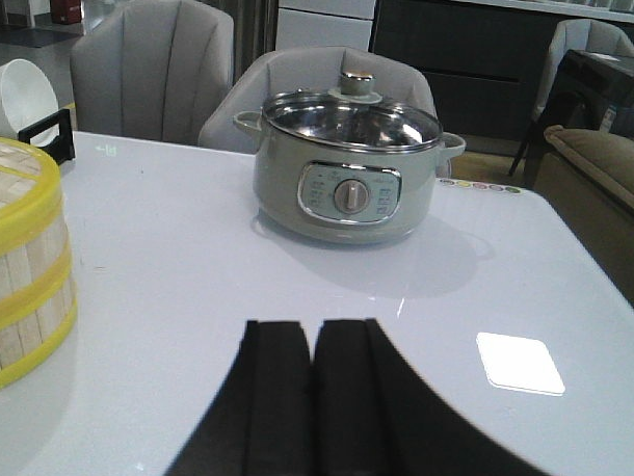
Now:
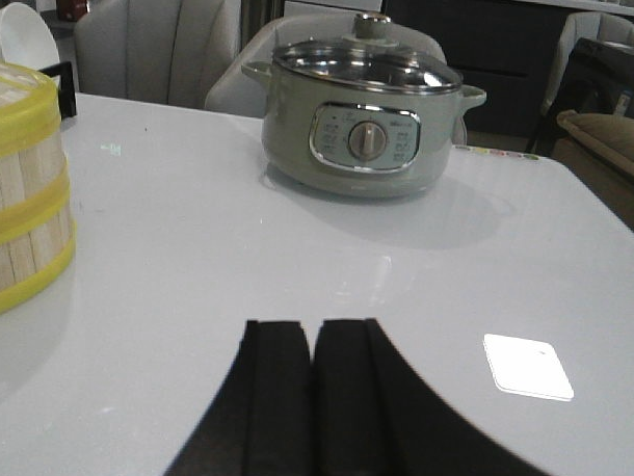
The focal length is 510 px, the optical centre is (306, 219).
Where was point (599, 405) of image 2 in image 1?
[558, 465]
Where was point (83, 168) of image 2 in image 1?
[83, 219]
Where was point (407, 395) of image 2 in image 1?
on the gripper
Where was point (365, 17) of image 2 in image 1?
[349, 75]
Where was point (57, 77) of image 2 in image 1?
[56, 125]
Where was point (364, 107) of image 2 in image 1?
[348, 166]
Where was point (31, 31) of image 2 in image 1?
[31, 81]
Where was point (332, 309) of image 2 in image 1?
hidden
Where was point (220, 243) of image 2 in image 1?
[214, 300]
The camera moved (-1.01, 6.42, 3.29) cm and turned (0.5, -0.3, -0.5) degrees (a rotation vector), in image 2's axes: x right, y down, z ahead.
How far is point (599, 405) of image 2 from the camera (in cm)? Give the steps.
Match in image 1: (558, 465)
Lens distortion: small
Corrected for the turn = (558, 465) rotated by (-0.5, 0.3, 0.5) degrees = (560, 473)
Disparity in y = 473 - 405 = 68 px
Pixels from centre = 473 - 219 = 254 px
Depth = (focal length * move down - pixels from centre * move ahead) / disparity = (510 * 6.42 - 254 * 3.29) / 68 = (3274.2 - 835.66) / 68 = 2438.54 / 68 = 35.9 cm
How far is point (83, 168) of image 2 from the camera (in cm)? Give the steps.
Match in image 1: (83, 219)
Lens distortion: small
Corrected for the turn = (83, 219) rotated by (-0.5, 0.3, 0.5) degrees = (86, 222)
Disparity in y = 222 - 168 = 54 px
Pixels from centre = 222 - 219 = 3 px
Depth = (focal length * move down - pixels from centre * move ahead) / disparity = (510 * 6.42 - 3 * 3.29) / 54 = (3274.2 - 9.87) / 54 = 3264.33 / 54 = 60.5 cm
